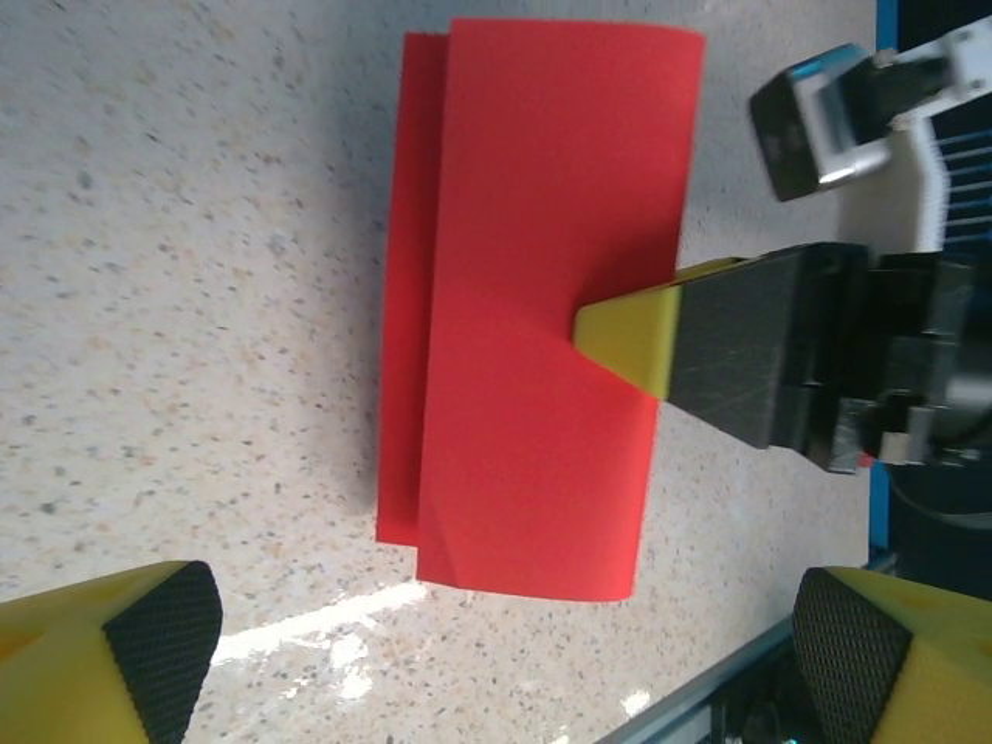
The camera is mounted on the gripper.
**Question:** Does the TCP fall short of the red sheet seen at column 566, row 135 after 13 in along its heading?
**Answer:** No

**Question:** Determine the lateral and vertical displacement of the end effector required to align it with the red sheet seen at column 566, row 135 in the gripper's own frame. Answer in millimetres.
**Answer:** Go 19 mm to the right and 52 mm up.

